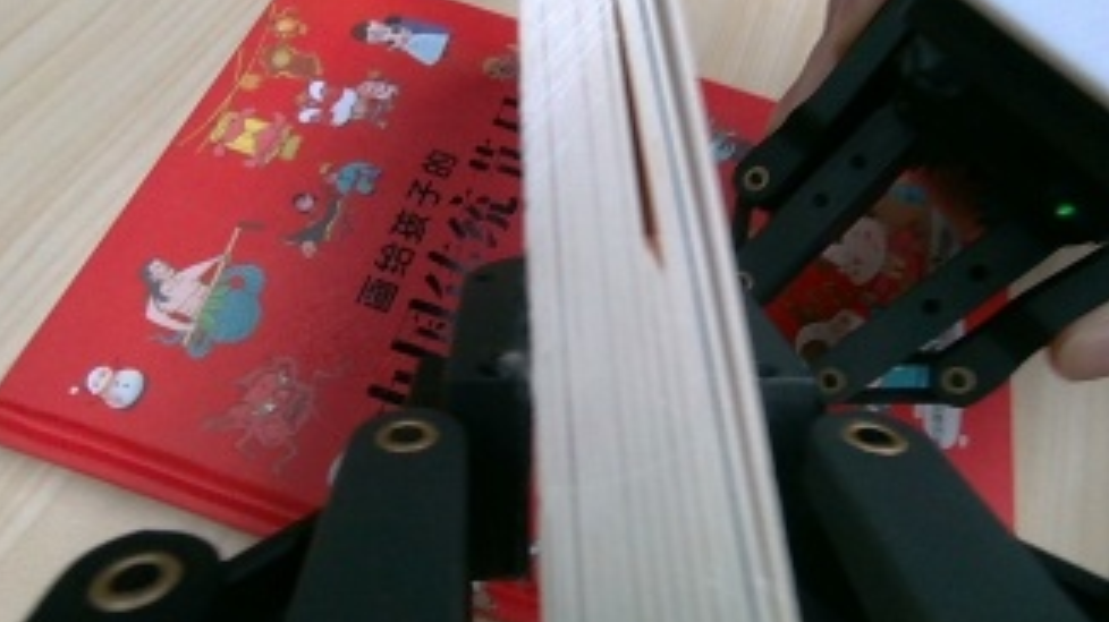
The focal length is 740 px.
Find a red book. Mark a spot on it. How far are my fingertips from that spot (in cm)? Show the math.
Where the fingertips would meet: pixel (593, 318), depth ~ 11.4 cm
Red book: pixel (246, 321), depth ~ 18.7 cm
Forward = object depth - fingertip depth = 18.7 - 11.4 = 7.3 cm
Right of the fingertips ~ -8.2 cm
Down from the fingertips ~ 0.6 cm
Straight-line distance = sqrt(forward**2 + right**2 + down**2) = sqrt(7.3**2 + (-8.2)**2 + 0.6**2) = 11.0 cm
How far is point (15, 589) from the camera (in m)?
0.162
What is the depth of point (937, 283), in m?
0.138
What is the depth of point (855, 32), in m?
0.148
